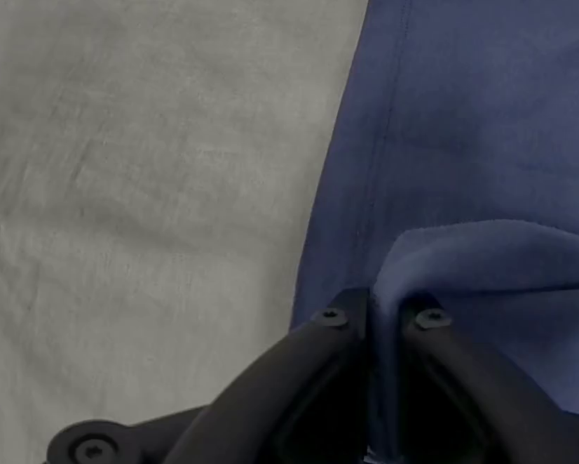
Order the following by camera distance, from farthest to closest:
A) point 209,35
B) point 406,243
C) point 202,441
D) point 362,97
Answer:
point 209,35
point 362,97
point 406,243
point 202,441

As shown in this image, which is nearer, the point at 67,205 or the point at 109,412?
the point at 109,412

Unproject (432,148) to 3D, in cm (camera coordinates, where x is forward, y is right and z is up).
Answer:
(13.1, 5.0, 2.9)

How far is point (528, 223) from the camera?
4.56 inches

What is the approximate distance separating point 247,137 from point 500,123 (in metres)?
0.097

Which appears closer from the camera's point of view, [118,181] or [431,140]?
[431,140]

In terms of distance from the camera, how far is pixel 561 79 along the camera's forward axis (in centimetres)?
12.4

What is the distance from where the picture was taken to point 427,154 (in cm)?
13.1

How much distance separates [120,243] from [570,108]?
0.184m

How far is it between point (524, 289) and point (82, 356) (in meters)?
0.160

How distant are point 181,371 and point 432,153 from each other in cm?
11.6

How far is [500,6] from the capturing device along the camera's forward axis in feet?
0.453

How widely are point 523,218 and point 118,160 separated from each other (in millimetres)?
160

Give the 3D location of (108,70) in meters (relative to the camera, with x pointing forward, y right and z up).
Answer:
(0.181, -0.096, 0.074)

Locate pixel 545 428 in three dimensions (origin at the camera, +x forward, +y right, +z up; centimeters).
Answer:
(5.4, 3.9, -3.6)

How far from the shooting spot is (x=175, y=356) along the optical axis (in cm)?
13.5

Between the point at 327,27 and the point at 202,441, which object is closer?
the point at 202,441

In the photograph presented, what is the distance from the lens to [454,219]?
0.123m

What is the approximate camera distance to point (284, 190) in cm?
14.3

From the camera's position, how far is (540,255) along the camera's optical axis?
11.2 centimetres

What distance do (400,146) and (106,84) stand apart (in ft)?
0.474

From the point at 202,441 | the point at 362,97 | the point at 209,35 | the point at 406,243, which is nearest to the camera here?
the point at 202,441

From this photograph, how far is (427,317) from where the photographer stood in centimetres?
9.3
